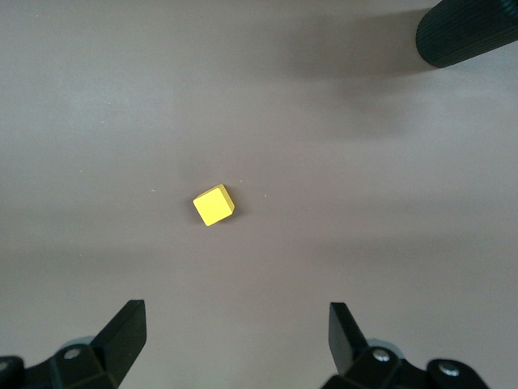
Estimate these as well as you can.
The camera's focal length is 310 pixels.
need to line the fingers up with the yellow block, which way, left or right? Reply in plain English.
Relative to the end effector, the yellow block falls on the left.
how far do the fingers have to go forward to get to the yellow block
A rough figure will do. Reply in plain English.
Counting only the direction the gripper points, the yellow block is ahead of the jaw tips by 35 centimeters.
